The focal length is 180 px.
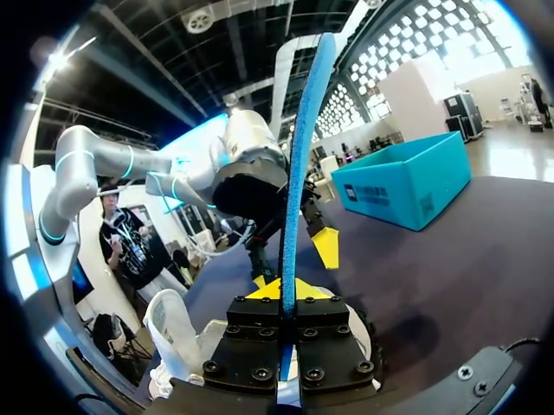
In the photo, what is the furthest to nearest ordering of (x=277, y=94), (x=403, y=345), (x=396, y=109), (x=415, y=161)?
1. (x=277, y=94)
2. (x=396, y=109)
3. (x=415, y=161)
4. (x=403, y=345)

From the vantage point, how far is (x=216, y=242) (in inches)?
166.20

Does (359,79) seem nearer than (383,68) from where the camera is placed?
No

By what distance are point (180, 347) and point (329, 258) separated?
172 millimetres

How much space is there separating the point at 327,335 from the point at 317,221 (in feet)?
0.414

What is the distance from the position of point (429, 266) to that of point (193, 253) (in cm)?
415.1

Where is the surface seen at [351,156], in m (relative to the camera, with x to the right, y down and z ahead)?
(2.435, -2.239, 6.675)

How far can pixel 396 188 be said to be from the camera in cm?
31.3

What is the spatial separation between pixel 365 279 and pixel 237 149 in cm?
30.1

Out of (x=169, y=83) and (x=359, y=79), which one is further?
(x=359, y=79)

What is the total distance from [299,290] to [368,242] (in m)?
0.319

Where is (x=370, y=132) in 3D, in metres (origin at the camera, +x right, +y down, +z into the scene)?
(3.206, -3.147, 6.166)

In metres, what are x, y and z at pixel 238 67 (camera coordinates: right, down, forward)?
(-1.520, -4.338, 4.022)

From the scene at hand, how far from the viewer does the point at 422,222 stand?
0.950ft

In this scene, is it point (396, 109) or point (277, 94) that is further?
point (277, 94)

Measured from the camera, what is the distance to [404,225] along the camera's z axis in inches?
13.12

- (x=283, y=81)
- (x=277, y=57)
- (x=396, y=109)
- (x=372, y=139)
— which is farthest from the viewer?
(x=372, y=139)

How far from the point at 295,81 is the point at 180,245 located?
6.854 meters

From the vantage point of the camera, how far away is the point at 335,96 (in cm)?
675.4

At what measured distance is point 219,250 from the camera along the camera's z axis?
389.4cm

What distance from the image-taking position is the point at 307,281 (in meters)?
0.341

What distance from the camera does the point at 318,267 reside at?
14.69 inches

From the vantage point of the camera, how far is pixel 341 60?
5.183 meters
